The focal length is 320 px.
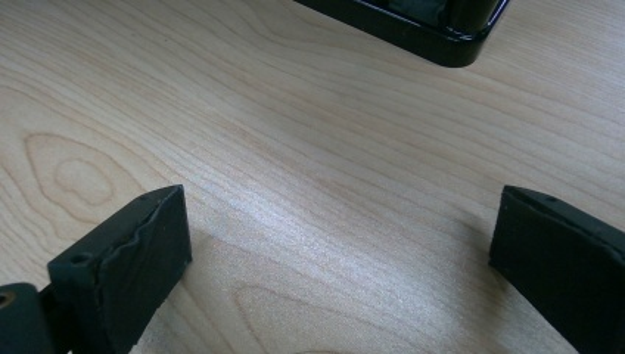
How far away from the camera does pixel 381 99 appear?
12.3cm

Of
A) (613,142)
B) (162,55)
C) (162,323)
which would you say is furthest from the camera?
(162,55)

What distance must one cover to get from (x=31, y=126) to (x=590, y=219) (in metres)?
0.171

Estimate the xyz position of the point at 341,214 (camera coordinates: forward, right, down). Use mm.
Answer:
(102, 9, 12)

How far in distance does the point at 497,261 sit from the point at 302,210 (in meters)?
0.059

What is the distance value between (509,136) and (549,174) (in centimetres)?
1.8

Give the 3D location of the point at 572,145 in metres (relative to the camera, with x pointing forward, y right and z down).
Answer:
(0.113, 0.093, -0.011)

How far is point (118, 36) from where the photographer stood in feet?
0.463

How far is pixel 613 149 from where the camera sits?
0.367ft

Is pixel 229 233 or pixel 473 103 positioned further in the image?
pixel 473 103

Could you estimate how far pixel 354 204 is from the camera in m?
0.103

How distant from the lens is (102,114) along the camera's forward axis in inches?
4.75

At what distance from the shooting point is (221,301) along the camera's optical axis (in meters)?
0.090

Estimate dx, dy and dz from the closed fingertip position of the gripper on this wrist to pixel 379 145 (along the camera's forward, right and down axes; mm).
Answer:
(1, 15, -18)

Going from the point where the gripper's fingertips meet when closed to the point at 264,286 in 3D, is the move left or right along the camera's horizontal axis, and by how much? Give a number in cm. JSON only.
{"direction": "left", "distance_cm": 2.2}

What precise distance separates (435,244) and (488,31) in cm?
8.8

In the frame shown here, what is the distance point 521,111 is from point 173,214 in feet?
0.409

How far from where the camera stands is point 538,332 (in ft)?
0.281

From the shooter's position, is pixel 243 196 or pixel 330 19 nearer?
pixel 243 196

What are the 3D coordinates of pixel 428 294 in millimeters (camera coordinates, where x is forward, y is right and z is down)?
(90, 33, 33)

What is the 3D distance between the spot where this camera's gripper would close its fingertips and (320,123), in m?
0.027

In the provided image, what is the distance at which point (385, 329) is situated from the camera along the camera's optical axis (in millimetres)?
86

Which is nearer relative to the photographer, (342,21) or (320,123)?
(320,123)

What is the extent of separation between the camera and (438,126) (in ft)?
0.384

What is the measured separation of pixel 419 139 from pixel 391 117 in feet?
0.043

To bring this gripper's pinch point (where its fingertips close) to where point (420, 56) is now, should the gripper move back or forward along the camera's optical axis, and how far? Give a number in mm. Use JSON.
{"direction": "forward", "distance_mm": 21}

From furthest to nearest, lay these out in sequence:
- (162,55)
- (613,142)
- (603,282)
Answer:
(162,55) > (613,142) > (603,282)
